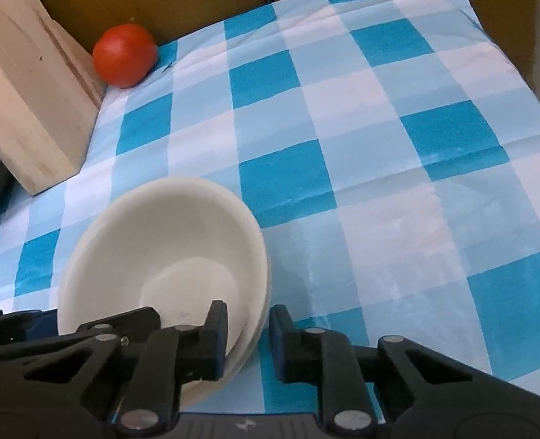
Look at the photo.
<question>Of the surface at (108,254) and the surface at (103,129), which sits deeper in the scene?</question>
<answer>I think the surface at (103,129).</answer>
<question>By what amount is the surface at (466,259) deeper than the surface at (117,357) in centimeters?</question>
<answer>Looks like 8.6cm.</answer>
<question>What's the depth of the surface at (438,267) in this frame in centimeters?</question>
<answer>16.9cm, roughly.</answer>
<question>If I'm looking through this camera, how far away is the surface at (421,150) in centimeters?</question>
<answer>Around 20.3cm.</answer>
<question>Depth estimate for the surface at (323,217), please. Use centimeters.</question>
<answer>About 20.3cm from the camera.</answer>
